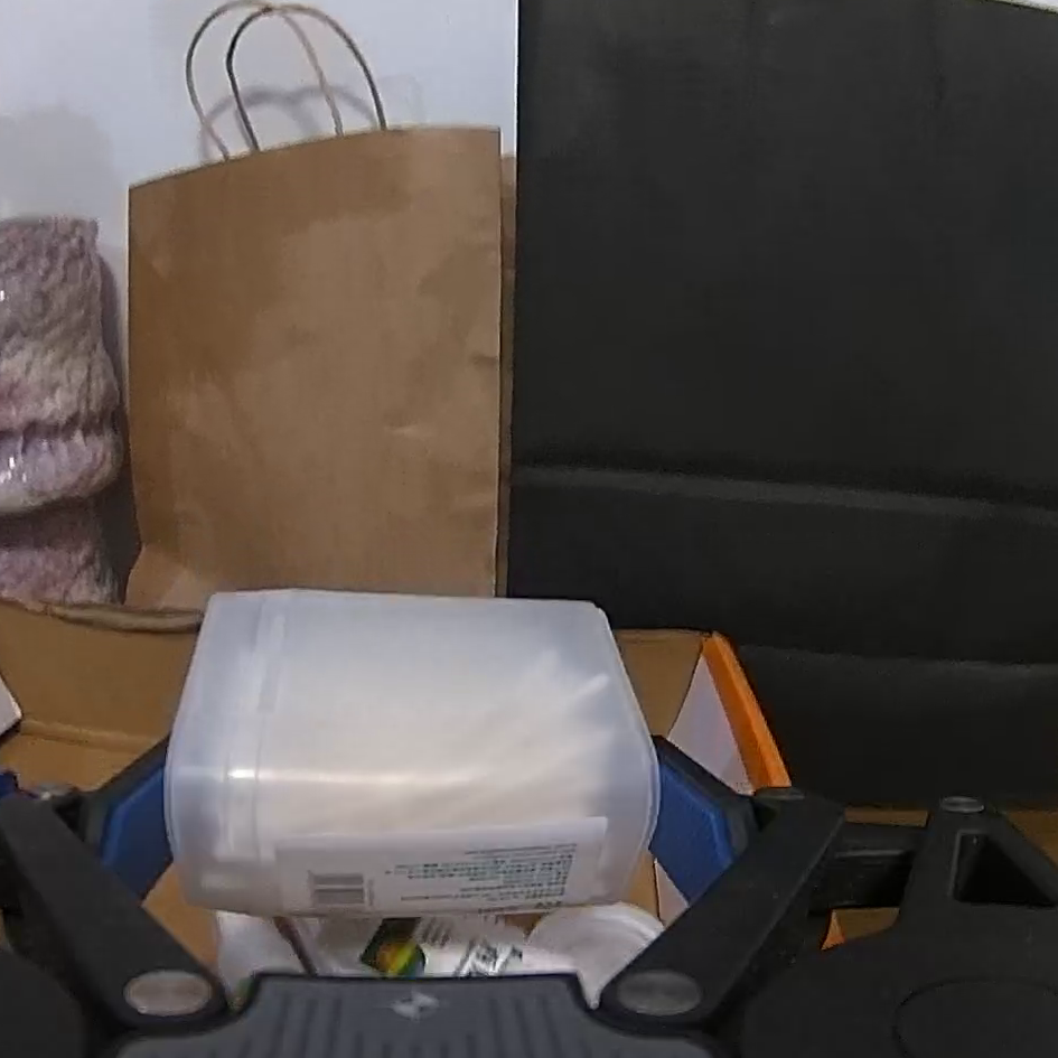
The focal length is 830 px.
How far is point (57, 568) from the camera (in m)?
0.41
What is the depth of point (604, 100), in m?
0.26
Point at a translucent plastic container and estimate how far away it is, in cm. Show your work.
Location: (368, 751)
Endpoints: (169, 751), (653, 758)
Span in the image = √((653 - 169)² + (758 - 751)²) = 484 px
Real span ≈ 7.4 cm
Distance from the camera = focal length × real span / span in the image = 830 × 7.4 / 484 = 12.7 cm
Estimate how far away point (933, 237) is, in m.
0.24
